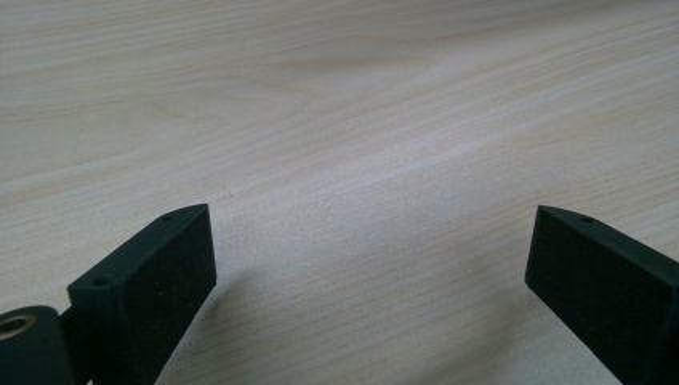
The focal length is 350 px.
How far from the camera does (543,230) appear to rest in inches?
3.46

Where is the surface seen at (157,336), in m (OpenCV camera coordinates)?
(-0.035, 0.027, 0.066)

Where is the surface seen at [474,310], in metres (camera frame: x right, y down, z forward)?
(0.044, 0.038, 0.114)

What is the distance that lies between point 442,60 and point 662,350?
0.506 ft

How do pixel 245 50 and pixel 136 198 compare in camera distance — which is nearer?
pixel 136 198

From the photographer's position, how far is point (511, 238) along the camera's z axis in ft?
0.420

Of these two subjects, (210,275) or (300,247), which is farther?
(300,247)

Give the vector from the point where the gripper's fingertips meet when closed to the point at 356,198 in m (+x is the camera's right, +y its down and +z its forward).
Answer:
(-0.003, -0.005, 0.023)

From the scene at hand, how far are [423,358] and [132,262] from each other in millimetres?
86

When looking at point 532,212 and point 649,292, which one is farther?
point 532,212

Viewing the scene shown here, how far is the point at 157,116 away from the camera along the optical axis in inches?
6.21

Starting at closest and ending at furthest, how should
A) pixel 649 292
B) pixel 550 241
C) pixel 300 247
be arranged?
pixel 649 292
pixel 550 241
pixel 300 247

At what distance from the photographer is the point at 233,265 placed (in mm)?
121

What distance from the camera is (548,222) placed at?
8.6 cm

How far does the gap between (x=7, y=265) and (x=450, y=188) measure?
0.532ft

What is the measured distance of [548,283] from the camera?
8.7cm

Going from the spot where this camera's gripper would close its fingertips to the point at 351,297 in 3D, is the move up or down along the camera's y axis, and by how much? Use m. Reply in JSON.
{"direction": "down", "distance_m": 0.027}

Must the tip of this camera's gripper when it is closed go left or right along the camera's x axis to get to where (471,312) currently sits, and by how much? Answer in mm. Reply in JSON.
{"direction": "right", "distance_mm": 34}

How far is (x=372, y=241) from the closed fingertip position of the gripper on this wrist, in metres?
0.017

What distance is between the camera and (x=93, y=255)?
121 mm

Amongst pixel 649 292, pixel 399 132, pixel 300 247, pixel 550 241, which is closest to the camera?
pixel 649 292

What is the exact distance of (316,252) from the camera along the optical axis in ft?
0.406

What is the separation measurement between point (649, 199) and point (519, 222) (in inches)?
2.16

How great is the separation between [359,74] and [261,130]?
58 millimetres

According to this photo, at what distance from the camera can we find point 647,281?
0.210 ft

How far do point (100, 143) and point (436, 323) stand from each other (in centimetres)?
15.3

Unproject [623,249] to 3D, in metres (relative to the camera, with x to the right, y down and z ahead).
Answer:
(0.058, 0.012, 0.071)
